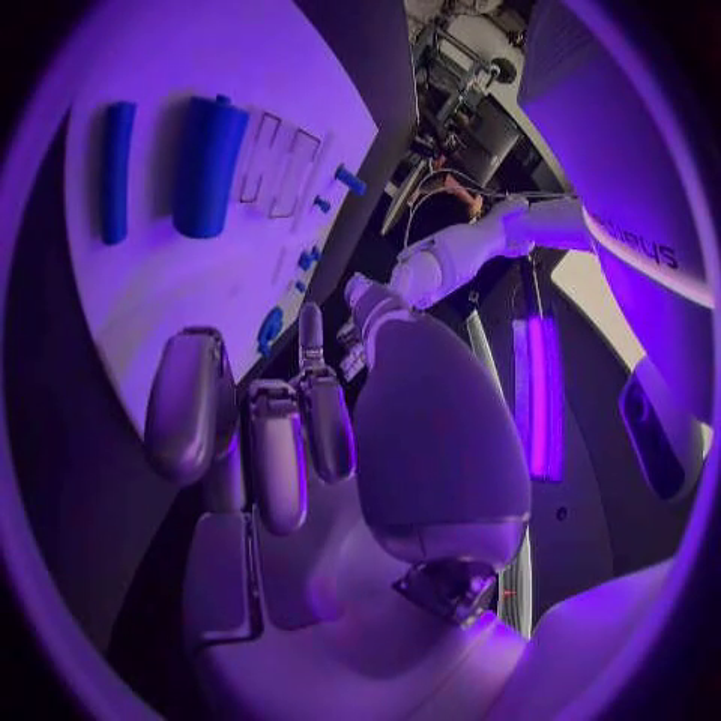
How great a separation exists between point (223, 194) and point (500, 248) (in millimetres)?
534

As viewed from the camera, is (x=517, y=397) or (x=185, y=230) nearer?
(x=185, y=230)

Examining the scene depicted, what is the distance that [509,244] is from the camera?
36.9 cm

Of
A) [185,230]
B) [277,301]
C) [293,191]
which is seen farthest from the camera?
[277,301]

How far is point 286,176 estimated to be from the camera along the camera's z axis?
0.139 meters

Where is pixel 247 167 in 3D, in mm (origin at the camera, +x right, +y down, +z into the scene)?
(-74, -106, 103)

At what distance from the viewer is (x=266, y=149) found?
0.347ft

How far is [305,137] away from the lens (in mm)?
123

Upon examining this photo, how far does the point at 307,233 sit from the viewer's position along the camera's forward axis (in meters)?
0.274

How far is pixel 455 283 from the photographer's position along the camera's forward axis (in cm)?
36.5

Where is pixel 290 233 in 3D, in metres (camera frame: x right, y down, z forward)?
(-0.081, -0.128, 0.230)

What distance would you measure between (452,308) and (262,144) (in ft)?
10.732

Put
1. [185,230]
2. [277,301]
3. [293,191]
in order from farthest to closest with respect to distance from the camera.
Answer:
1. [277,301]
2. [293,191]
3. [185,230]

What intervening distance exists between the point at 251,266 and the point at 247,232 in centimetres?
4.1

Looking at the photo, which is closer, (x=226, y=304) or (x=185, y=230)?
(x=185, y=230)

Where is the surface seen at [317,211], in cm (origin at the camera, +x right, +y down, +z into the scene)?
(-5.4, -17.3, 26.0)

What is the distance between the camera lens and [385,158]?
0.392 meters

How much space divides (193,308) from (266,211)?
9.3 cm

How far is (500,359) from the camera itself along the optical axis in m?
2.012

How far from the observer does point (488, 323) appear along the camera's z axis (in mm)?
2462

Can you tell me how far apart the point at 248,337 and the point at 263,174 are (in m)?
0.209

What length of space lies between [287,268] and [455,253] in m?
0.322

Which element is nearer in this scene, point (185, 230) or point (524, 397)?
point (185, 230)
